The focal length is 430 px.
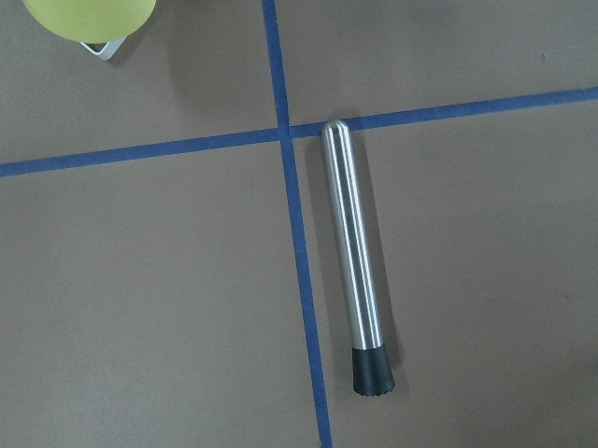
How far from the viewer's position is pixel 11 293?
0.348 m

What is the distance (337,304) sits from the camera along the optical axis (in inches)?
13.82

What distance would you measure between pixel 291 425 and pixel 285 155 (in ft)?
0.723

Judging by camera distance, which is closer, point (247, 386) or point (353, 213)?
point (353, 213)

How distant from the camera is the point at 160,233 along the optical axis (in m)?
0.346

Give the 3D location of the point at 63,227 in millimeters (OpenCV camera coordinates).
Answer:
(-188, 1, 345)

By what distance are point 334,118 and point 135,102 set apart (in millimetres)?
155

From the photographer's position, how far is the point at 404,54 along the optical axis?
33.7 centimetres

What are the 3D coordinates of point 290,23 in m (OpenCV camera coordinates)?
(-0.007, -0.156, 0.335)

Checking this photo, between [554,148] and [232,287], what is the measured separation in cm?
27.9

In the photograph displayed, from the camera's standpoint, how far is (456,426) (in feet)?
1.176

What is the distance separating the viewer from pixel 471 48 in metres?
0.337

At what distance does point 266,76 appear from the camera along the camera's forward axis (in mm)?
337

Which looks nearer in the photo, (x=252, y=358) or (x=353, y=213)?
(x=353, y=213)

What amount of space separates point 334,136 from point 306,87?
47 millimetres

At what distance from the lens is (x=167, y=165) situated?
34.2 centimetres

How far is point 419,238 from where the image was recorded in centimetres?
34.7

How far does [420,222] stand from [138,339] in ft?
0.806

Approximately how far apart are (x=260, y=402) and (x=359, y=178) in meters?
0.199

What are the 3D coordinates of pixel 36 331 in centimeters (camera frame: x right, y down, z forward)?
(-21.2, 8.5, 35.1)
